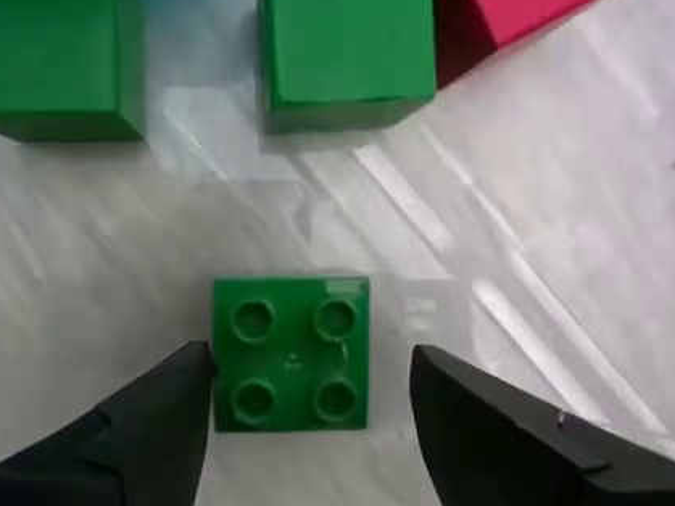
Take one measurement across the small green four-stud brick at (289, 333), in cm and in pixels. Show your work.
Real size ≈ 3.2 cm
Edge pixels: (289, 276), (289, 431)
Size in the image = 431 - 276 = 155 px
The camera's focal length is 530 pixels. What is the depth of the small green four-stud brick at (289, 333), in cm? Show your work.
Depth = focal length * real size / size in the image = 530 * 3.2 / 155 = 10.9 cm
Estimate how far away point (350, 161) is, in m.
0.125
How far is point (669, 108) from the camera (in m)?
0.129
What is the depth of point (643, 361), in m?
0.134
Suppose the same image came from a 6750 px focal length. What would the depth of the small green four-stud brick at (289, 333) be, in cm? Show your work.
Depth = focal length * real size / size in the image = 6750 * 3.2 / 155 = 139.4 cm
